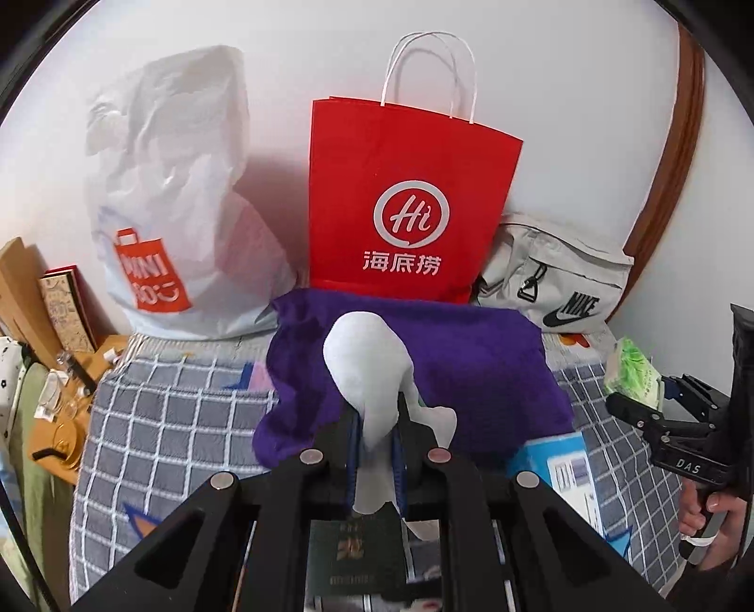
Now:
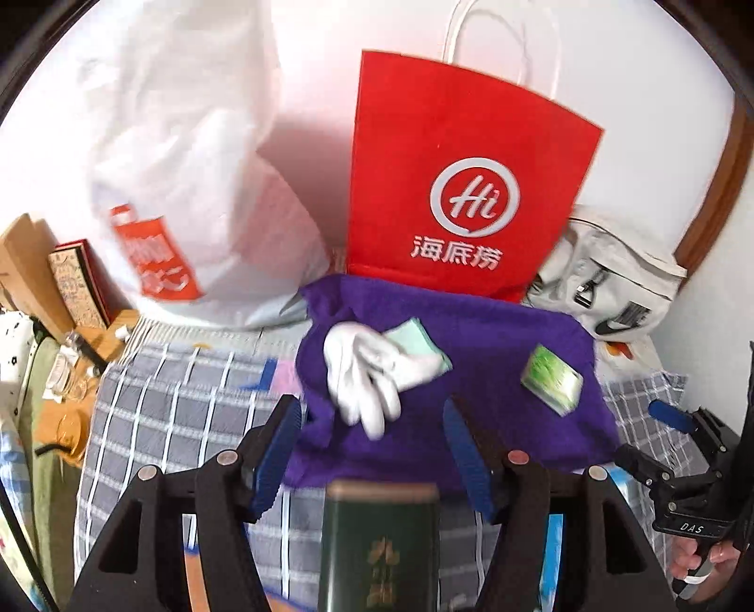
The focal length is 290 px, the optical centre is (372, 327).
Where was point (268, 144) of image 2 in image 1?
[242, 178]
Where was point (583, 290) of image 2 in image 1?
[525, 286]
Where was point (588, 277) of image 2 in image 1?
[529, 274]
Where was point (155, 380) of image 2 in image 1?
[147, 384]
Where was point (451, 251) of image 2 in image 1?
[397, 261]
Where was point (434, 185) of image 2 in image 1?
[376, 207]
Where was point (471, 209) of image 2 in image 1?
[409, 224]
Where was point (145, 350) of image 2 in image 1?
[138, 359]
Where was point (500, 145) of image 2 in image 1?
[428, 167]
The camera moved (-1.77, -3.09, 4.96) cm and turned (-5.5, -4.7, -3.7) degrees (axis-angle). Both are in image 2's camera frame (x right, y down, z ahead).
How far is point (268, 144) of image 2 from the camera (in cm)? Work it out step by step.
Match in image 1: (242, 178)
Lens distortion: too large to triangulate
Depth by eye ≈ 28.4 cm
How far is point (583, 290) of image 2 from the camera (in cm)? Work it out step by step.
Match in image 1: (525, 286)
Lens distortion: too large to triangulate
Depth by eye ≈ 31.2 cm
